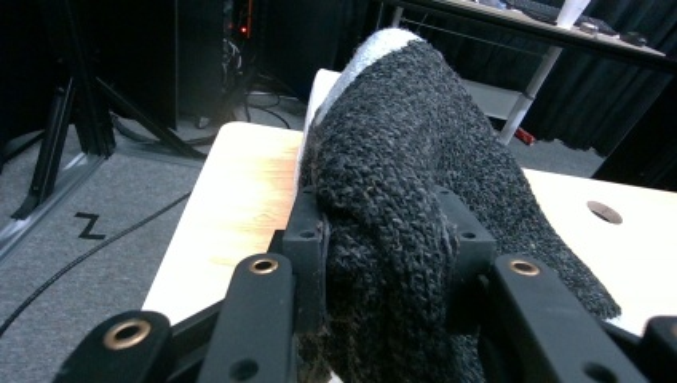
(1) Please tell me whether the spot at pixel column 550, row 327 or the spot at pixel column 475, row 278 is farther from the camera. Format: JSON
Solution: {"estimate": "spot at pixel column 475, row 278"}
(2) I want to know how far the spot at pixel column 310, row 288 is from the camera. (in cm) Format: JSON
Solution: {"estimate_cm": 8.0}
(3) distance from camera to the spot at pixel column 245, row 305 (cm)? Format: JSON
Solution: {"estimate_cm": 6.2}
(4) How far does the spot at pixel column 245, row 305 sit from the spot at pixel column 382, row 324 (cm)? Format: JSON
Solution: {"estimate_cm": 3.5}
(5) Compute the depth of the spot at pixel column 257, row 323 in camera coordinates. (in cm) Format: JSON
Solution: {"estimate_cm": 5.9}
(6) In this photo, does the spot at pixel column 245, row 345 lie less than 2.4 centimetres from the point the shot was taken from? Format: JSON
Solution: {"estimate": false}
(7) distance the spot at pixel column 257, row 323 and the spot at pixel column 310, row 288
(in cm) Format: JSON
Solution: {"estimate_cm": 2.2}
